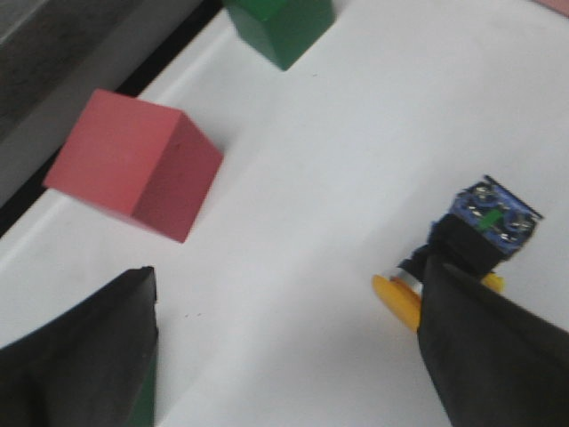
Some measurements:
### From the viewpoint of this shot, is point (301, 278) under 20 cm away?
no

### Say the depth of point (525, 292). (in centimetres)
21.6 cm

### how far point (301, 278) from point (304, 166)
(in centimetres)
6.8 cm

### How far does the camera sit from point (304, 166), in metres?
0.267 m

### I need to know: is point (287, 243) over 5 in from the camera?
yes

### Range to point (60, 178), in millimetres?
233 mm

